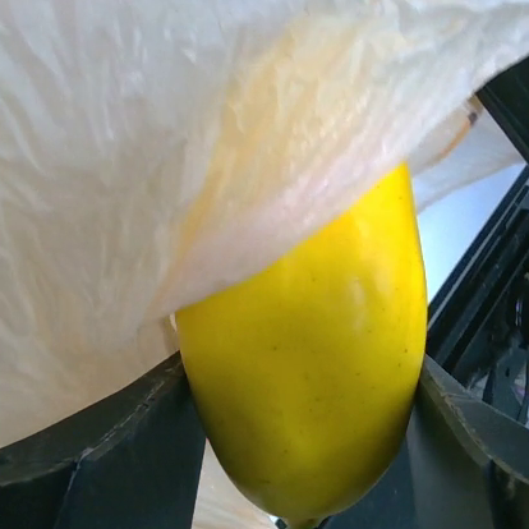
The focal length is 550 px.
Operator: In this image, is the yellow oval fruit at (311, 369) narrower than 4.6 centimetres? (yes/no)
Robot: No
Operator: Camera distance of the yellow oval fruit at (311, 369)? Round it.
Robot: Approx. 11 centimetres
